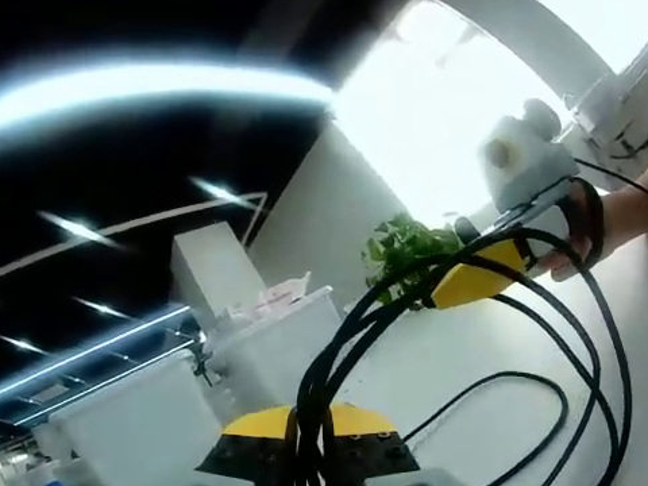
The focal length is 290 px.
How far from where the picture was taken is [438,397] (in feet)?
0.915

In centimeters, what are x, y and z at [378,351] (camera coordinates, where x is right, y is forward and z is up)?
(15.1, 72.3, -29.2)

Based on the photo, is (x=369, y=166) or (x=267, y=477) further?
(x=369, y=166)

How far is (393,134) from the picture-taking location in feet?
8.155

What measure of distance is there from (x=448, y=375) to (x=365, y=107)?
274.7 centimetres

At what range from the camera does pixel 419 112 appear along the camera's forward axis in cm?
225.4

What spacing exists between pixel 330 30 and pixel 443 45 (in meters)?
1.007

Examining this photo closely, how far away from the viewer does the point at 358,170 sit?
2.851m

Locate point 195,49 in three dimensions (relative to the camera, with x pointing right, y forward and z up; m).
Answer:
(-0.921, 1.595, 1.466)

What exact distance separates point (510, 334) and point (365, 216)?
2668 mm

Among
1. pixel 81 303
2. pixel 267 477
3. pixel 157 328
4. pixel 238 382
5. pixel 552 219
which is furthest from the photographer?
pixel 157 328

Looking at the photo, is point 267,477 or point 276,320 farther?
point 276,320

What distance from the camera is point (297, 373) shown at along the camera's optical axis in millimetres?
688

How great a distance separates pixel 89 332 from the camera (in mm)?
3164

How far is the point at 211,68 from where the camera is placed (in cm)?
169.1

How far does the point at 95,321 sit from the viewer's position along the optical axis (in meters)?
3.123

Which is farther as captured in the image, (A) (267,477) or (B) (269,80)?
(B) (269,80)

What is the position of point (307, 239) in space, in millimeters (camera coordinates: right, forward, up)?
(-211, 3580, 43)

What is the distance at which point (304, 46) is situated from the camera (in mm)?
2114

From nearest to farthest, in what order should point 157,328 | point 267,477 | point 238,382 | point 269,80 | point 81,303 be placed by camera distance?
point 267,477 → point 238,382 → point 269,80 → point 81,303 → point 157,328

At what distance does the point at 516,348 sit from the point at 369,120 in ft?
8.909

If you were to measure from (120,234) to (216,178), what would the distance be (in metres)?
1.246

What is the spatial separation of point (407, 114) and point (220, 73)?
161.4cm
